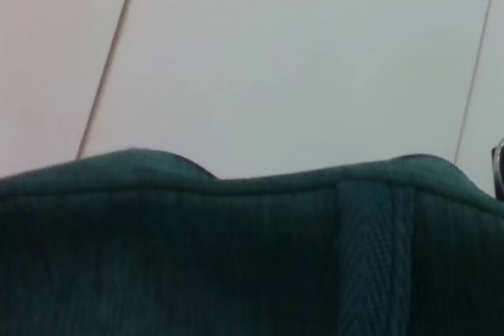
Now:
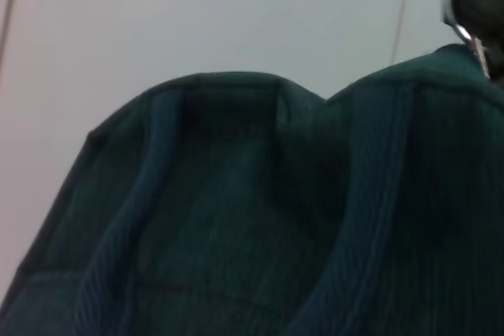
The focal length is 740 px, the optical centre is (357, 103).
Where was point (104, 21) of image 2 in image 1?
[165, 137]
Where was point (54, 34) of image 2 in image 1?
[118, 147]
